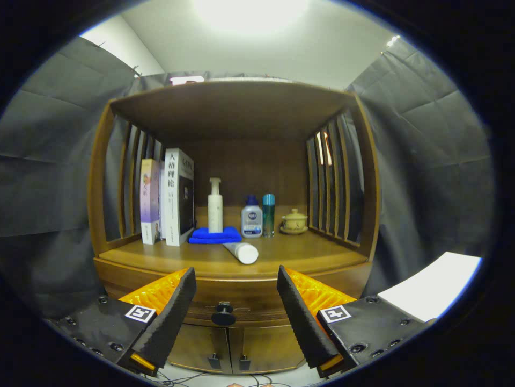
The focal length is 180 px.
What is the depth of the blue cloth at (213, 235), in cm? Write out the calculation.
Real span ≈ 12.8 cm
Edges: (189, 236), (239, 234)
Span in the image = √((239 - 189)² + (236 - 234)²) = 50 px
Depth = focal length × real span / span in the image = 180 × 12.8 / 50 = 46.1 cm
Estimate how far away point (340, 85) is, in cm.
117.7
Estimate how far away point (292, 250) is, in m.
0.361
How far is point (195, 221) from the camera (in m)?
0.582
